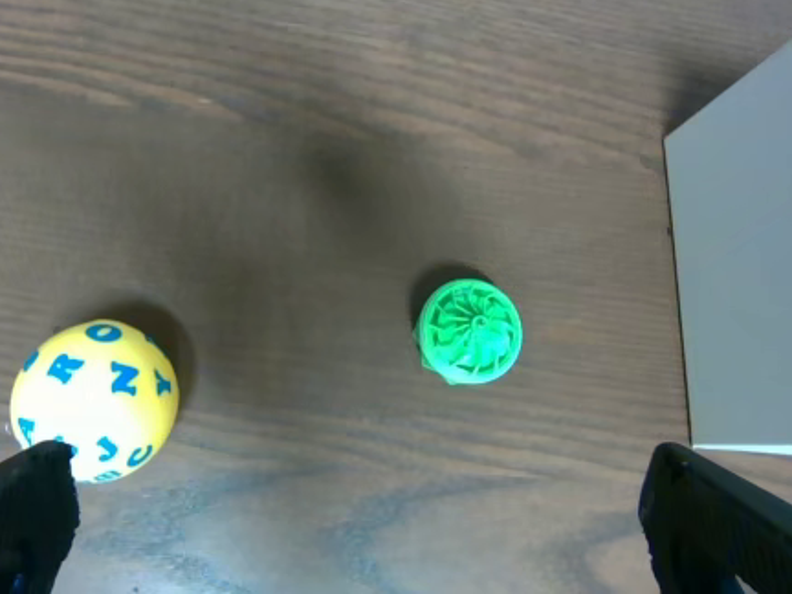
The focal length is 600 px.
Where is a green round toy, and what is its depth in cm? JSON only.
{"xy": [470, 321], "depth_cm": 29.1}
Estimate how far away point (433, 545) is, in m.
0.287
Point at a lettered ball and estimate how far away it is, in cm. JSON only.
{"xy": [96, 389], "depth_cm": 22.9}
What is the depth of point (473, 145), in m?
0.354
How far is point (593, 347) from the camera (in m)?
0.327
